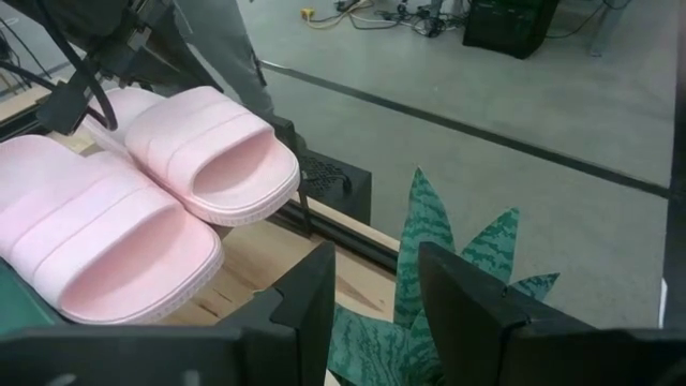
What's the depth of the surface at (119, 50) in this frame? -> 0.26 m
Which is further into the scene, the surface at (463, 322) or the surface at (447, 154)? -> The surface at (447, 154)
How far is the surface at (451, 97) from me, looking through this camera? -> 2.05 m
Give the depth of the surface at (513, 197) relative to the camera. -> 1.52 m
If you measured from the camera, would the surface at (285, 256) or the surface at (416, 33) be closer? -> The surface at (285, 256)
